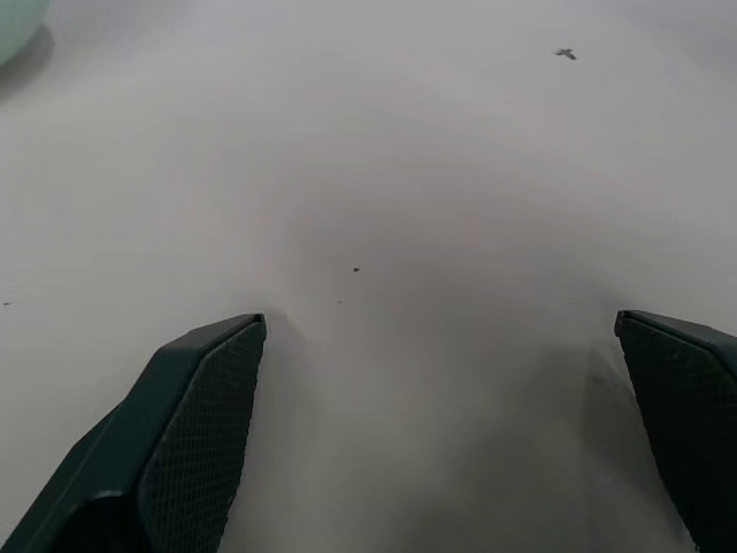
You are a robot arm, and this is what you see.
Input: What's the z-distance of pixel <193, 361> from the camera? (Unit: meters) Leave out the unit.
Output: 0.073
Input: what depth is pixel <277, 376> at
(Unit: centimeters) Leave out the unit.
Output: 10.1
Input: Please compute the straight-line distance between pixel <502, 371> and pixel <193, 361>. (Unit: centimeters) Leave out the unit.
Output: 5.7
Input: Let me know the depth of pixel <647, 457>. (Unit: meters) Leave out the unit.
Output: 0.090
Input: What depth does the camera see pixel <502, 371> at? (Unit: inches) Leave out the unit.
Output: 3.9
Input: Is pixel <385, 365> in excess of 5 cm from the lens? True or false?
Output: true
